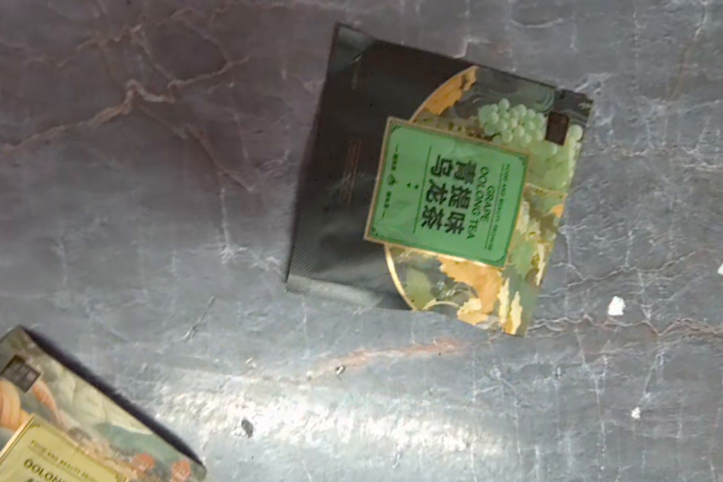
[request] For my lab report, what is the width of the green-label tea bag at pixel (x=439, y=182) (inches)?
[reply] 3.5 inches
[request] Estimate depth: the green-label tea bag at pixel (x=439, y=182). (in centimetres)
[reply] 17.4 centimetres
